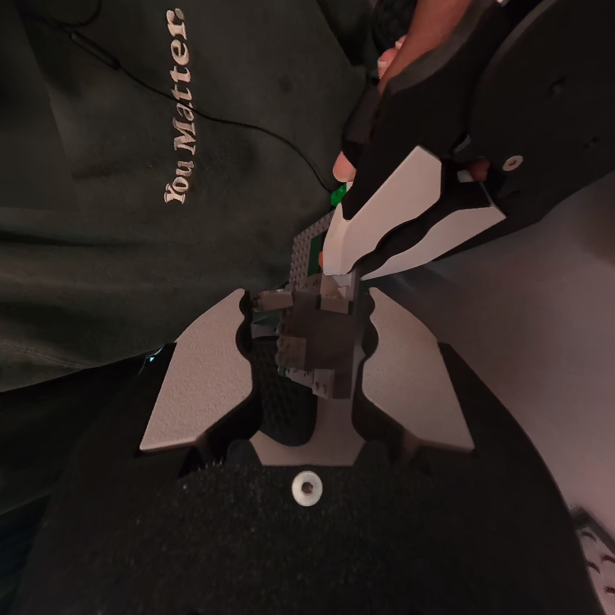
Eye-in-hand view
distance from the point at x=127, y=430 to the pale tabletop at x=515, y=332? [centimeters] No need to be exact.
Close to 18 cm.
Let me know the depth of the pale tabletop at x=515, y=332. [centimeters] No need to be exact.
Its depth is about 15 cm.
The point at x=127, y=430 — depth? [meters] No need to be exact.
Around 0.06 m.
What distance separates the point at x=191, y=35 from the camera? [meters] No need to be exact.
Maybe 0.18 m.
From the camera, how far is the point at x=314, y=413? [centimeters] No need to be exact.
It's roughly 28 cm from the lens.
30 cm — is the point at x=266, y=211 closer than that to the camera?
yep
